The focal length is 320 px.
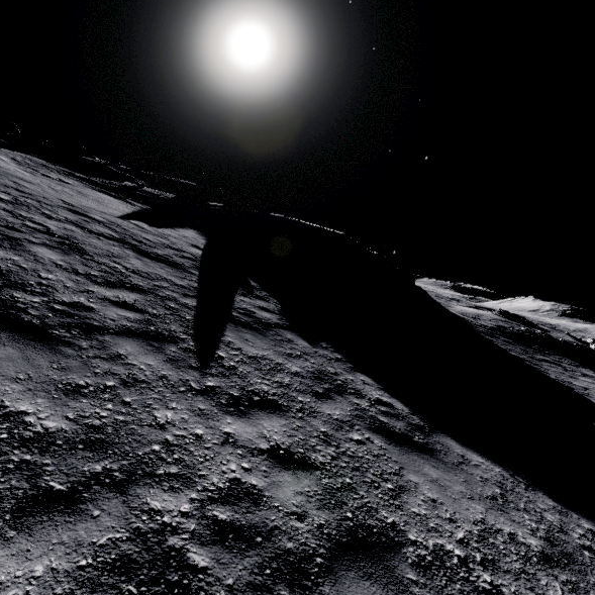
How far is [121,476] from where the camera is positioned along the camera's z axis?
2773mm

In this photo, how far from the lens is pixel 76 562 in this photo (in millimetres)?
2079

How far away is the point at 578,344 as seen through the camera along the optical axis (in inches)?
1448

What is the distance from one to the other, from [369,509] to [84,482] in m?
2.87

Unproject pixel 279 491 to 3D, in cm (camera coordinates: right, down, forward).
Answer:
(-20, 202, 333)

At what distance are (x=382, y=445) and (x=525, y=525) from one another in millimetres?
2099

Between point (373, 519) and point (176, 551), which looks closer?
point (176, 551)

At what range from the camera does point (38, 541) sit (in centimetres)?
210

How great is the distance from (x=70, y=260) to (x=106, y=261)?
932mm

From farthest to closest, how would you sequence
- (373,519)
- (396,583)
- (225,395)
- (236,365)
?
(236,365) > (225,395) > (373,519) > (396,583)

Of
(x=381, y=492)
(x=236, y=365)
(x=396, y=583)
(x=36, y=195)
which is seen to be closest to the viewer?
(x=396, y=583)

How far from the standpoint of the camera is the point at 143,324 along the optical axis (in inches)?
219

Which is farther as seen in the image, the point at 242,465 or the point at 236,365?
the point at 236,365

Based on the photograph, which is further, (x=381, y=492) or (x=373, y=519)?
(x=381, y=492)

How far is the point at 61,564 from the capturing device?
2.04m

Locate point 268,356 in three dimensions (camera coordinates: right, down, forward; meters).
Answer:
(-0.60, 1.18, 6.44)

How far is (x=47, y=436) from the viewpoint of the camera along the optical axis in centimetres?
284

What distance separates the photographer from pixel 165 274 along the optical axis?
28.7 ft

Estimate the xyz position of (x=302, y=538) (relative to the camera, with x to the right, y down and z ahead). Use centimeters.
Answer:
(4, 221, 292)

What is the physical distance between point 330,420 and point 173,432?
2.50 m

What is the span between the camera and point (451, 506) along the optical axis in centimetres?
425

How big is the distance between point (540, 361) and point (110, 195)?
33935 mm

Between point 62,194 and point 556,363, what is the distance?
37.7 meters
